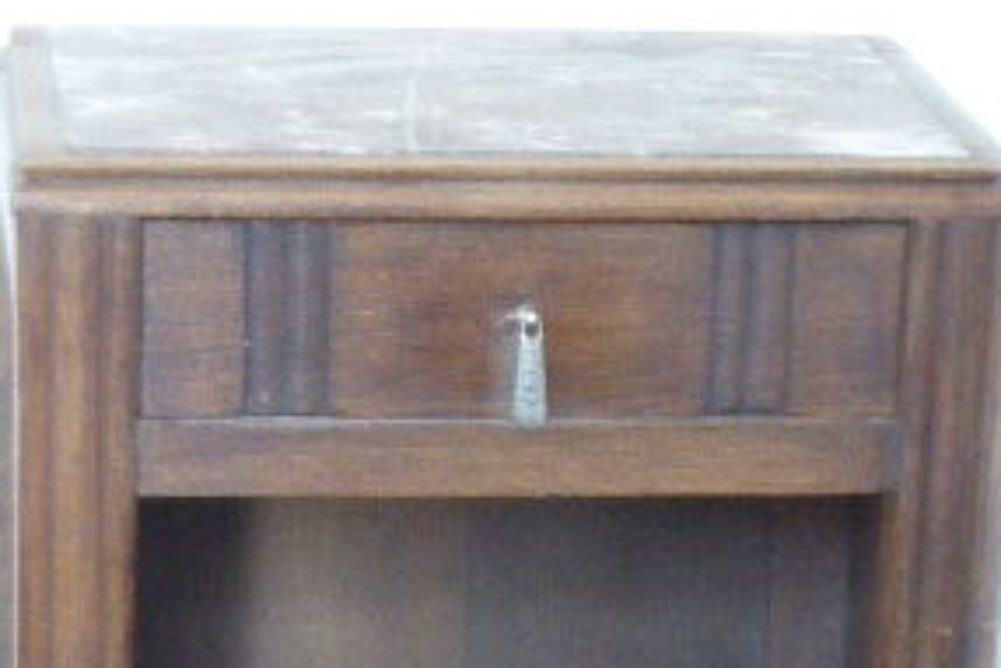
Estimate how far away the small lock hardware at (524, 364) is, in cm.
217.8
